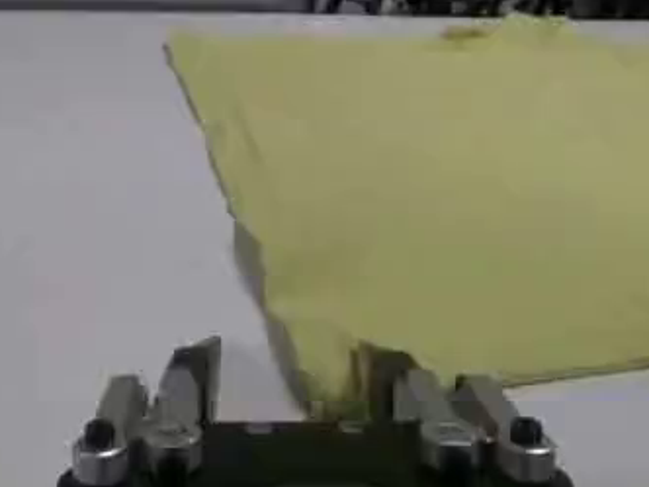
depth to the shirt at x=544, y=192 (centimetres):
38
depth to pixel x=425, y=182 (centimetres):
37
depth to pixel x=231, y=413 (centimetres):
22
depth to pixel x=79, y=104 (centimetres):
41
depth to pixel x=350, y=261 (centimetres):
30
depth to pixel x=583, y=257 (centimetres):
32
